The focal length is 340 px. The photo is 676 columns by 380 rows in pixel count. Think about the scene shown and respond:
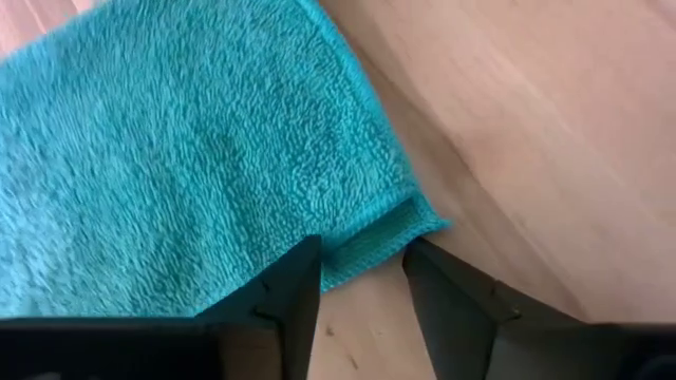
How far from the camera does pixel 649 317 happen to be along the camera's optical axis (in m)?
0.088

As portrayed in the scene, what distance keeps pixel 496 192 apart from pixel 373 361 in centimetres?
6.2

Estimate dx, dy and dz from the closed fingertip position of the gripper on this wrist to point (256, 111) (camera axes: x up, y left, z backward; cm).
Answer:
(4.6, 3.8, -0.1)

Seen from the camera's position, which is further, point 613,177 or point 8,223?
point 8,223

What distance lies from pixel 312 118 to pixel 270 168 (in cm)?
2.0

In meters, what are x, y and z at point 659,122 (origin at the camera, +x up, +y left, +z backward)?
(0.019, -0.088, -0.094)

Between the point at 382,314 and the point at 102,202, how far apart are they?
10.1 cm

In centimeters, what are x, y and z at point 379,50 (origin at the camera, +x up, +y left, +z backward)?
(4.8, -1.3, -11.5)

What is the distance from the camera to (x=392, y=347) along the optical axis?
10.2 centimetres

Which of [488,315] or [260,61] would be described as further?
[260,61]

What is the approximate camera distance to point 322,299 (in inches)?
4.22

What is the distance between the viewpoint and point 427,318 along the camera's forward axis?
0.294 ft

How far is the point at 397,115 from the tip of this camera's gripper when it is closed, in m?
0.045

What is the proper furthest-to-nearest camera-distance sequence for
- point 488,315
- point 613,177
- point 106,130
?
point 106,130 > point 613,177 > point 488,315

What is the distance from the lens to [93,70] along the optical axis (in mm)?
125

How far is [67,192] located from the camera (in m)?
0.120

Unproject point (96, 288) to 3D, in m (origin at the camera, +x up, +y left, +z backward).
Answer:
(-0.032, 0.082, -0.113)

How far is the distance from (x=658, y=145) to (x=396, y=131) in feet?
0.235

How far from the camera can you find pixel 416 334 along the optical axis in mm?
101

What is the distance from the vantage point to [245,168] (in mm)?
109

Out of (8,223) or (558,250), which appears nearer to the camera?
(558,250)

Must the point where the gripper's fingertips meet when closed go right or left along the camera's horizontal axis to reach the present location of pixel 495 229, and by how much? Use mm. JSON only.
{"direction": "right", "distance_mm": 35}

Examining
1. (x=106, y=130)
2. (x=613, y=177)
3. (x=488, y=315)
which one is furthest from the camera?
(x=106, y=130)

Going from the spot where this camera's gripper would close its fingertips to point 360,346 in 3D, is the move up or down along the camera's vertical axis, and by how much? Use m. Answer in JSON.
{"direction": "down", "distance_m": 0.028}

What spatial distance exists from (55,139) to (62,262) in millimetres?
45

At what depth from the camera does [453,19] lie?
0.363ft

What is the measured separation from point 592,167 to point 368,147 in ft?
0.208
